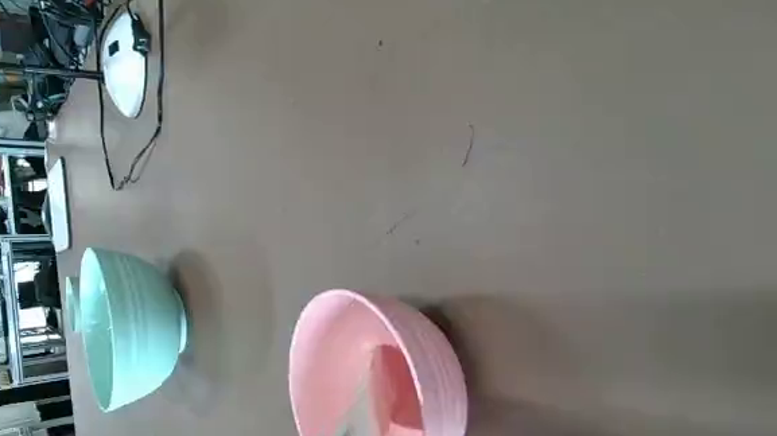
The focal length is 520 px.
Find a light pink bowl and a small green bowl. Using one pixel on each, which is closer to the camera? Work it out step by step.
Light pink bowl: pixel (344, 324), depth ~ 30.4 cm
Small green bowl: pixel (132, 324), depth ~ 56.0 cm
Depths: 30.4 < 56.0
Closer: light pink bowl
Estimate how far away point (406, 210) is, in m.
0.304
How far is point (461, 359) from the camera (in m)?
0.279
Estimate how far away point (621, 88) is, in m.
0.200
